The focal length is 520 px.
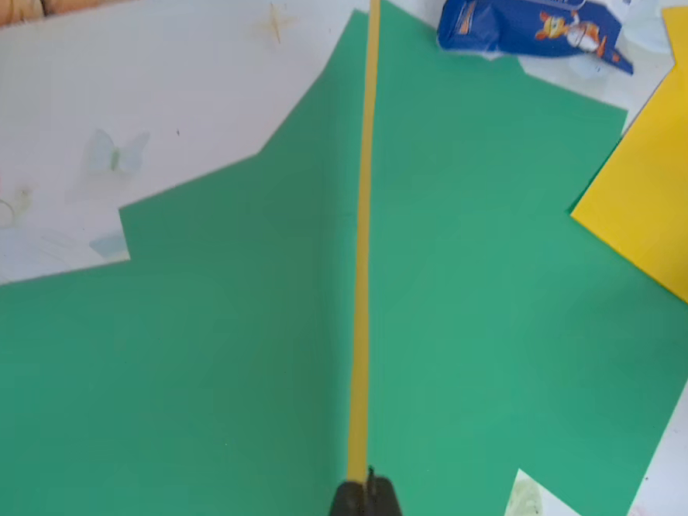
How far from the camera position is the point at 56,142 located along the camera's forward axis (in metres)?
0.377

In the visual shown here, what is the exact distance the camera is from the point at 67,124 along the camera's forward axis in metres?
0.380

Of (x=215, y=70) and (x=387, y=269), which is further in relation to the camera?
(x=215, y=70)

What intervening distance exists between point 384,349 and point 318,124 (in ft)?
0.502

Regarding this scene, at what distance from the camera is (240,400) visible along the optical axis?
318 millimetres

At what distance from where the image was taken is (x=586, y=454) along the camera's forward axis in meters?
0.294

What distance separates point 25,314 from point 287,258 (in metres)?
0.167

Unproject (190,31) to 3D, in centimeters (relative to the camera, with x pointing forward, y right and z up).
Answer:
(39.4, -11.6, 16.3)

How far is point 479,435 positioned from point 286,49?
0.926 ft

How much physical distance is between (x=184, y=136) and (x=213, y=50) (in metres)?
0.069

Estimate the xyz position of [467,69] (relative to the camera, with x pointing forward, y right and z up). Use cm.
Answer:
(36.7, 9.0, 13.0)

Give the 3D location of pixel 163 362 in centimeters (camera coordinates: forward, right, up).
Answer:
(32.8, -10.9, -5.8)

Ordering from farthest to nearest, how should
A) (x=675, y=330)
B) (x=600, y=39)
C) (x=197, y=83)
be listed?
1. (x=197, y=83)
2. (x=600, y=39)
3. (x=675, y=330)

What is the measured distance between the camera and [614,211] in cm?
33.0

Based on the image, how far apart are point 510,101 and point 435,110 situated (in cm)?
5.4

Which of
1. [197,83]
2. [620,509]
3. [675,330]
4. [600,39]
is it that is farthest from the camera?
[197,83]

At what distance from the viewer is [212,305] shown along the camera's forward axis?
0.335m

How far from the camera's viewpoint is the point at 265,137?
0.366m

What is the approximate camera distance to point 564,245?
32.7cm

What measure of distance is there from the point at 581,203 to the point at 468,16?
145 millimetres

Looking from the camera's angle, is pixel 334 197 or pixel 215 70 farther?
pixel 215 70

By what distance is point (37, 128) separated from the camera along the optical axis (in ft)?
1.252

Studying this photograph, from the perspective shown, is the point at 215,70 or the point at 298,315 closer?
the point at 298,315
